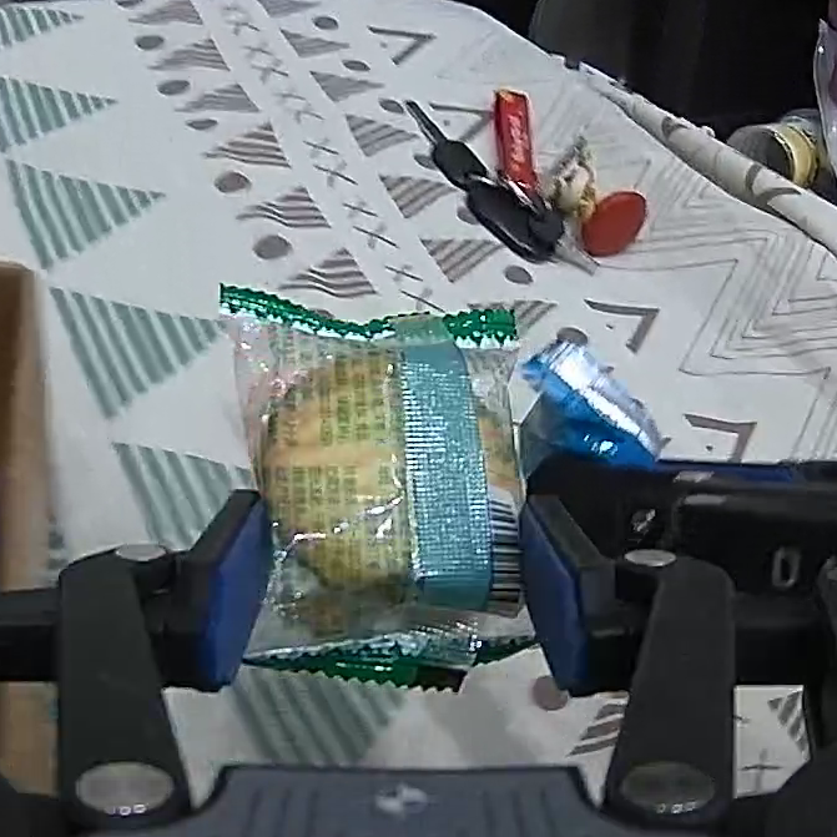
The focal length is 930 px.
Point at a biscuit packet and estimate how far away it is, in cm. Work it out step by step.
Pixel: (383, 454)
Endpoints: (368, 322), (385, 667)
Apparent span = √((385 − 368)² + (667 − 322)²) = 345 px
Real span ≈ 6.2 cm
Distance = focal length × real span / apparent span = 930 × 6.2 / 345 = 16.7 cm
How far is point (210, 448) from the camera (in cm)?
35.3
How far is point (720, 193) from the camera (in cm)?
54.8
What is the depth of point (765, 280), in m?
0.510
